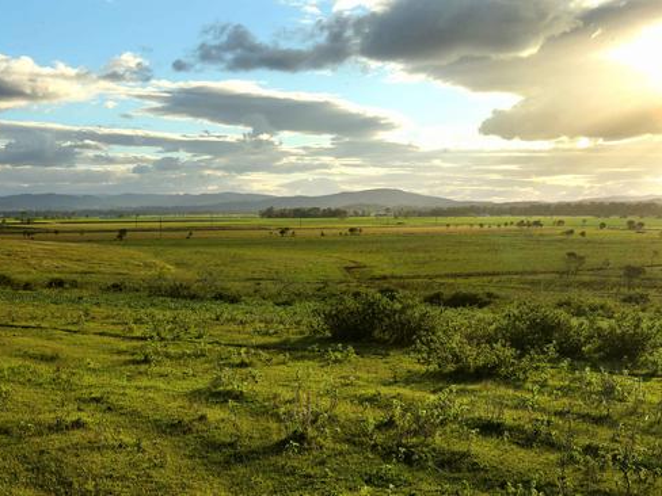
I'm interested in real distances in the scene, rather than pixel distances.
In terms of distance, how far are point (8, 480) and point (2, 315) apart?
2407cm

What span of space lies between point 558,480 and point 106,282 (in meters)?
52.0

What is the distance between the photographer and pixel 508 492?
1094 cm

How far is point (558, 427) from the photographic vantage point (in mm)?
14442

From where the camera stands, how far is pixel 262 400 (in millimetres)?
16381

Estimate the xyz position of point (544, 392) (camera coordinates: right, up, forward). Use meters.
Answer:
(6.40, -4.33, 18.04)

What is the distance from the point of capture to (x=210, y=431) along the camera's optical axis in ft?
45.8

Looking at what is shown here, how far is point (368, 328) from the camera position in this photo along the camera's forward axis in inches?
1081

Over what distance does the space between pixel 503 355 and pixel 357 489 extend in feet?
34.9

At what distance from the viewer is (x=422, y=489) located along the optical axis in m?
11.2

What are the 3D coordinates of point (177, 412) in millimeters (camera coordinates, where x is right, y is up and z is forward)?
(-3946, -4225, 15298)

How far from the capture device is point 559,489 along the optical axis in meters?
11.0

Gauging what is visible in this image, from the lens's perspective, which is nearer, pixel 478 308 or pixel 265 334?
pixel 265 334

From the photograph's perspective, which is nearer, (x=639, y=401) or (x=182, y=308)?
(x=639, y=401)

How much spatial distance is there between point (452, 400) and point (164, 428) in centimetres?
721

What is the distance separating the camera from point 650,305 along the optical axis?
4543cm

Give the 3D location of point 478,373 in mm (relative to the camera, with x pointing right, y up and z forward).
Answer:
(4996, -4267, 20429)

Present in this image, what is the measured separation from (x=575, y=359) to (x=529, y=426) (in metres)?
10.9

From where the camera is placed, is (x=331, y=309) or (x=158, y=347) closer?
(x=158, y=347)

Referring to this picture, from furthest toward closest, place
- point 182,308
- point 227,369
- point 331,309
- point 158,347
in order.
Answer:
point 182,308, point 331,309, point 158,347, point 227,369

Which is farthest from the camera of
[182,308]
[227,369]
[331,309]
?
[182,308]

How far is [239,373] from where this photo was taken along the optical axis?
19678 mm

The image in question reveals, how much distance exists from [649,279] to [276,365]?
60134mm
